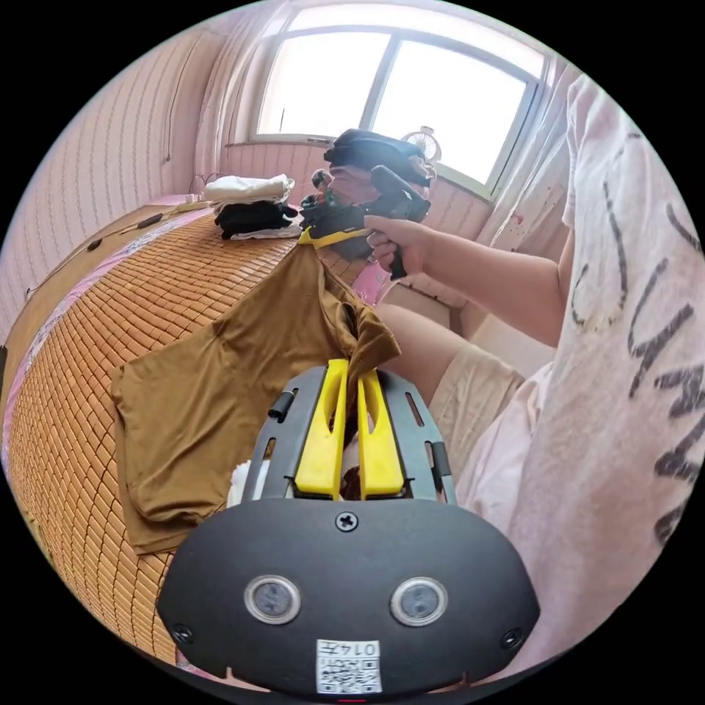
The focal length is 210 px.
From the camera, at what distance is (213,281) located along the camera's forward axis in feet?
1.416

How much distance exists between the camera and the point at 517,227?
2.932 ft

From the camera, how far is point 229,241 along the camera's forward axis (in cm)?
56.5

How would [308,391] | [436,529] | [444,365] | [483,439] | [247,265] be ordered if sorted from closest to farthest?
[436,529], [308,391], [483,439], [444,365], [247,265]

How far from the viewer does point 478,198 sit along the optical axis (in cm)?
96.3

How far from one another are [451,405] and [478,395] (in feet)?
0.130

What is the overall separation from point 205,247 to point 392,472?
798 millimetres

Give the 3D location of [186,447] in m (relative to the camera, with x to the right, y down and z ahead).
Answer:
(-0.237, 0.124, 0.220)

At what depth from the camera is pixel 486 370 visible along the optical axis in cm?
26.1

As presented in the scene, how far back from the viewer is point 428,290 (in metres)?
1.517

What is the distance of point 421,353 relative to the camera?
31.1 cm

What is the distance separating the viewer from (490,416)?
22.3 centimetres

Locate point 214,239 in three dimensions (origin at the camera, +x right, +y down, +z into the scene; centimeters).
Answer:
(-50.1, -43.0, 56.2)

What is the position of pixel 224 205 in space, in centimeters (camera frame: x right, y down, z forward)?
(-44.8, -52.8, 50.8)

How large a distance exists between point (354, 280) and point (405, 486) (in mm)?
562

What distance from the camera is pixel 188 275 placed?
1.412 feet

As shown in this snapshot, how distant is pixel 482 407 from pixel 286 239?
738 mm

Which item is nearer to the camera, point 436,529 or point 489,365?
point 436,529

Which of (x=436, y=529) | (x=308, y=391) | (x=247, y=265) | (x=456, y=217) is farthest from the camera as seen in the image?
(x=456, y=217)

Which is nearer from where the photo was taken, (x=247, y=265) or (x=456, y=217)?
(x=247, y=265)

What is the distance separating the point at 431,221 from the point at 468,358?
53.37 inches

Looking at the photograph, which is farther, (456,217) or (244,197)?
(456,217)
